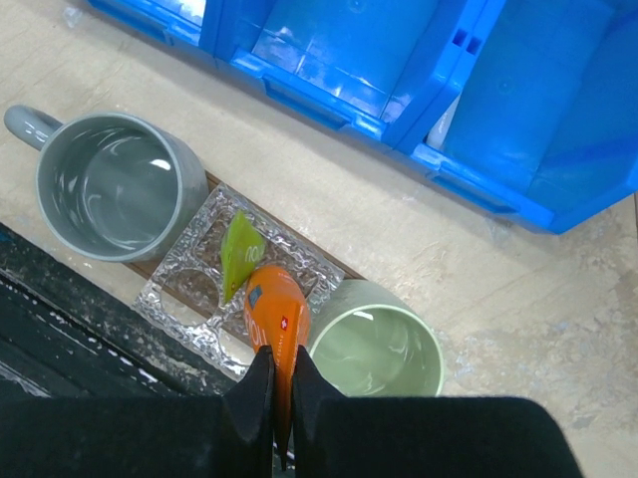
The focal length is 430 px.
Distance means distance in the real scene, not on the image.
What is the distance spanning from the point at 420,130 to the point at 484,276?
167 millimetres

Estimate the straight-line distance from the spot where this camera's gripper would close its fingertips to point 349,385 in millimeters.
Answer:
231

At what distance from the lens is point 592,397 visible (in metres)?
0.429

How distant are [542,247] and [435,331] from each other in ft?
0.420

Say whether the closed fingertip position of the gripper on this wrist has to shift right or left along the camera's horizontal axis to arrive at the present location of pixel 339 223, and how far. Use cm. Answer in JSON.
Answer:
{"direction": "right", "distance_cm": 2.9}

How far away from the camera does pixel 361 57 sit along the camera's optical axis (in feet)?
1.260

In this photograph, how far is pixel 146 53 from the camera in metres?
0.361

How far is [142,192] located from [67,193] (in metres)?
0.058

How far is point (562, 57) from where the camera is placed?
0.409 metres

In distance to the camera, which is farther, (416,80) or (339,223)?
(339,223)

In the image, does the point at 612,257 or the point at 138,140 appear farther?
the point at 612,257

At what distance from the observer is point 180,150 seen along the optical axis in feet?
0.921

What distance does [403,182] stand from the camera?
39.6cm

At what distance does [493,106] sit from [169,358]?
0.374m

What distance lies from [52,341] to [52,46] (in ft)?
0.825

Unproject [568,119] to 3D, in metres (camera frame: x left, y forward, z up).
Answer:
(-0.222, 0.399, 0.107)

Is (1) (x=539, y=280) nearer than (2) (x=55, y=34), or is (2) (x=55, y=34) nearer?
(2) (x=55, y=34)

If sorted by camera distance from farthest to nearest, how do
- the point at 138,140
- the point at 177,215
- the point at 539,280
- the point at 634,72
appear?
the point at 539,280
the point at 634,72
the point at 138,140
the point at 177,215

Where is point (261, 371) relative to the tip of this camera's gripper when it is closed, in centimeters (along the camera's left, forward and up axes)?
(0.3, -3.7, 0.4)

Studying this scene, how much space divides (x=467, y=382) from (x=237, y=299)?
0.255 metres

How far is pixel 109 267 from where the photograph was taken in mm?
360

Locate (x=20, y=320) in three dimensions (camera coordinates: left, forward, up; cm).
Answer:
(25.7, 35.1, -7.0)

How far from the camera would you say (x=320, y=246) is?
1.271 feet

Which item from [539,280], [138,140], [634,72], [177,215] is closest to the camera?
[177,215]

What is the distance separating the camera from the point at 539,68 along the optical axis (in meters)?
0.406

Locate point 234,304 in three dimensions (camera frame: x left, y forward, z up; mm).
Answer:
(54, 271, -41)

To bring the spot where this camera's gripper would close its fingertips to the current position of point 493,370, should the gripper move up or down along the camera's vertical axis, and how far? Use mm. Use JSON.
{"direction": "down", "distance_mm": 86}
